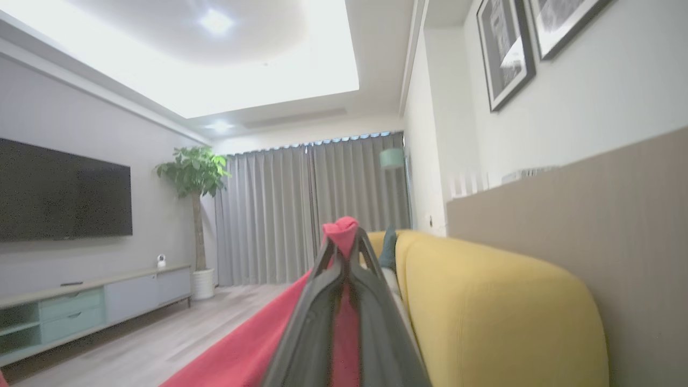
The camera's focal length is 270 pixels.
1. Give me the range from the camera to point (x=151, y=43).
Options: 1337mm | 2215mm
2215mm
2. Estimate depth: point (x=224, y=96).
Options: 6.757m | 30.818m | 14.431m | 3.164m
3.164m
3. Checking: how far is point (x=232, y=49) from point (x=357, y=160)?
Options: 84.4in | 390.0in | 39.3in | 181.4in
84.4in
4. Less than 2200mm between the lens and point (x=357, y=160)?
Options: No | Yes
No
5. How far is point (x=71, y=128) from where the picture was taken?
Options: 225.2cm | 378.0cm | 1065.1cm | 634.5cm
225.2cm
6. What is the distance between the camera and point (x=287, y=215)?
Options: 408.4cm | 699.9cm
408.4cm
